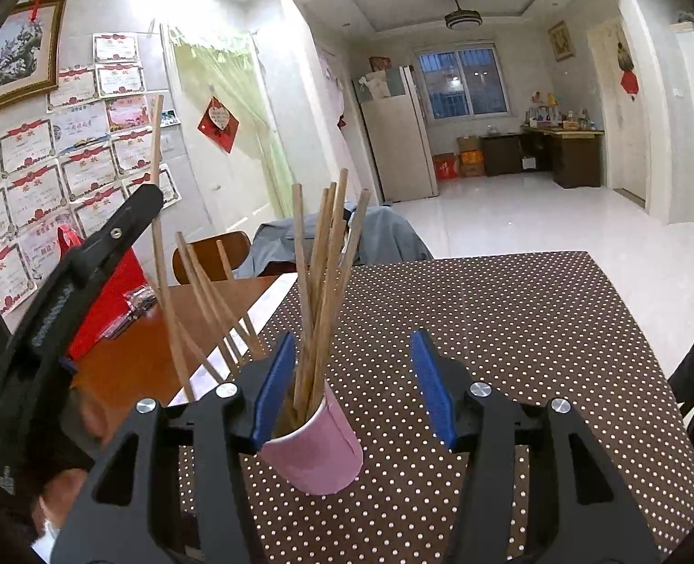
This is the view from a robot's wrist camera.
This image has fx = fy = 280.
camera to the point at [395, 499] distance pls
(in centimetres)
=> 18.6
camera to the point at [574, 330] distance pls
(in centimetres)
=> 26.8
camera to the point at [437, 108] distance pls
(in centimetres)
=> 370.2
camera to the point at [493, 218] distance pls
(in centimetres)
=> 240.4
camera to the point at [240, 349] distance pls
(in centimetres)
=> 43.0
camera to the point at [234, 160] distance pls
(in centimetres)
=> 168.3
